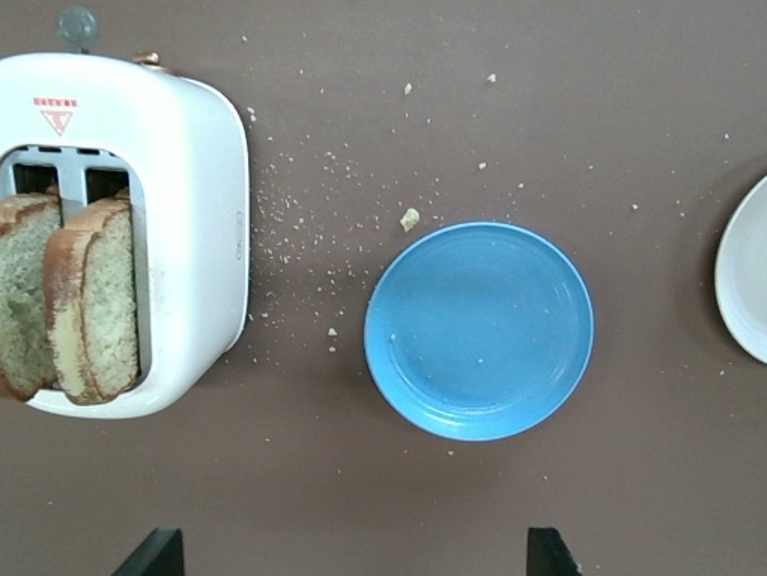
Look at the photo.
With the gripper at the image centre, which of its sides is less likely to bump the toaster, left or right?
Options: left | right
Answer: right
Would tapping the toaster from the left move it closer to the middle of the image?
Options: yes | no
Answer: yes
